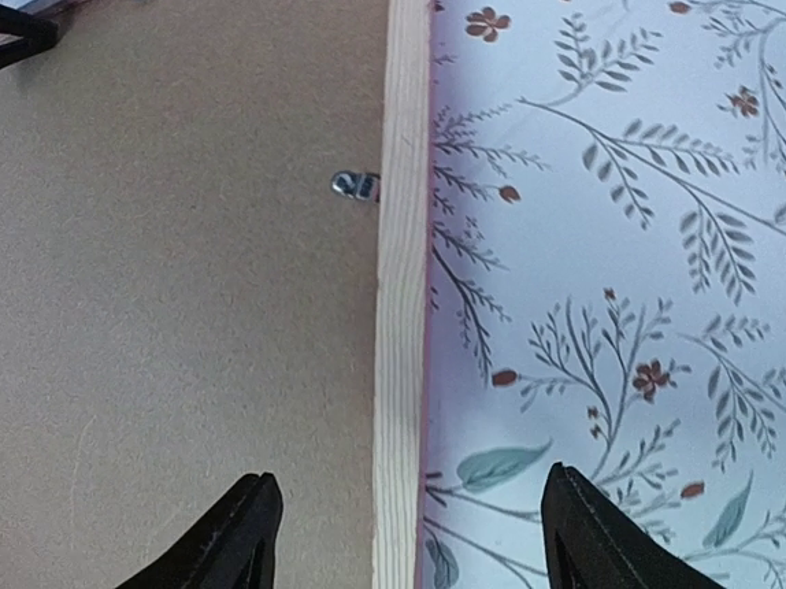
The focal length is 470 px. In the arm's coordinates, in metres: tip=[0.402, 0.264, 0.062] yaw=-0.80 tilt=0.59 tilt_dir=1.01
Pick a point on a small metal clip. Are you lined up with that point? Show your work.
Small metal clip: pixel (355, 185)
Going straight down, the gripper lands at: (430, 446)
Error right in the image: about -0.023 m
Error up in the image: about 0.084 m
Image right, in the arm's axes = (cos(yaw), sin(yaw)) = (cos(-0.80), sin(-0.80)) = (0.697, -0.717)
Image up, in the arm's axes = (-sin(yaw), cos(yaw)) = (0.717, 0.697)
Move = error right * image right + error up * image up = -0.023 * (0.697, -0.717) + 0.084 * (0.717, 0.697) = (0.044, 0.075) m
Goal = tip + move = (0.402, 0.264) + (0.044, 0.075) = (0.446, 0.339) m
Distance to move = sqrt(0.044^2 + 0.075^2) = 0.087 m
Lined up (within 0.02 m)? 0.087 >= 0.02, so no
